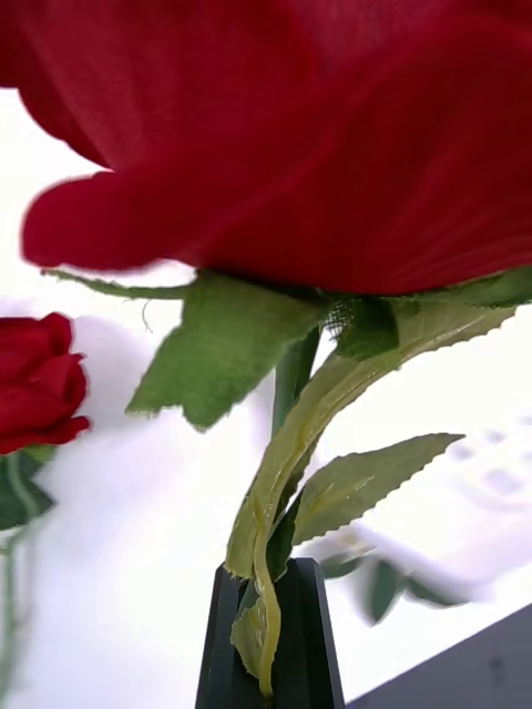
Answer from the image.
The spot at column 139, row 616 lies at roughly 30.0 centimeters from the camera.
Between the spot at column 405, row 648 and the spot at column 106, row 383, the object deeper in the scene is the spot at column 405, row 648.
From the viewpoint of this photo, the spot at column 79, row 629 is 29.4 centimeters away.
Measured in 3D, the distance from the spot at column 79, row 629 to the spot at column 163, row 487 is 11.6 centimeters.
